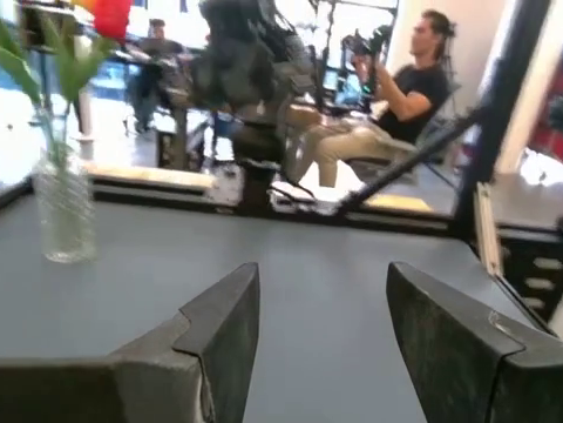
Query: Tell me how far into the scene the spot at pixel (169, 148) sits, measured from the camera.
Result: 100.7 inches or so.
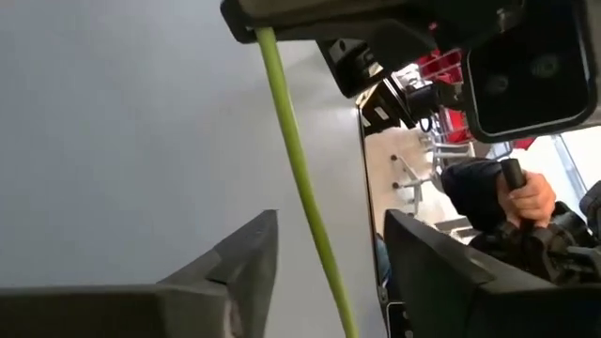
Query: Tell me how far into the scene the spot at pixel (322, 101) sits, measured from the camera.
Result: 15.1 inches or so.
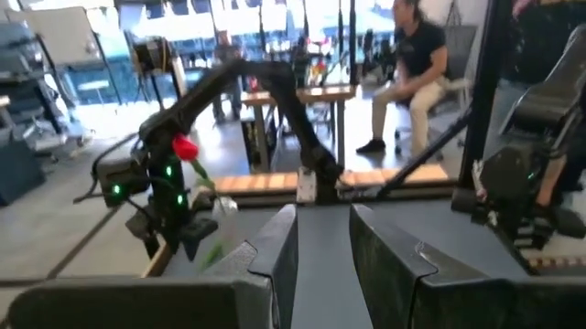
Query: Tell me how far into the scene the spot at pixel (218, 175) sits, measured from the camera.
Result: 113.3 inches or so.
